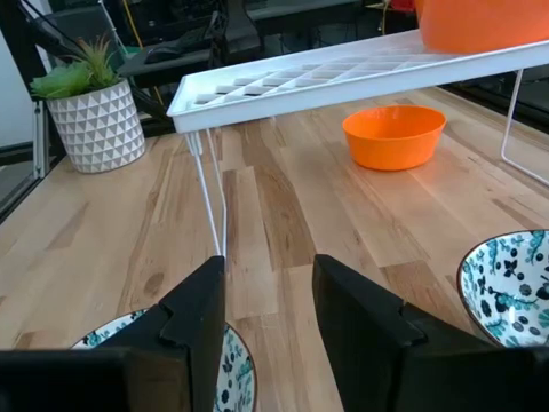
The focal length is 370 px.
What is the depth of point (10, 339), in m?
0.315
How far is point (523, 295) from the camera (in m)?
0.233
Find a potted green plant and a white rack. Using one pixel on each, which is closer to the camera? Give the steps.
Potted green plant: pixel (85, 92), depth ≈ 58.4 cm
White rack: pixel (209, 107), depth ≈ 25.2 cm
Depths: 25.2 < 58.4
Answer: white rack
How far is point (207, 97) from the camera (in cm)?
31.0
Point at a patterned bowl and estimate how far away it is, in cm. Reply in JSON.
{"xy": [526, 274], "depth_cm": 23.3}
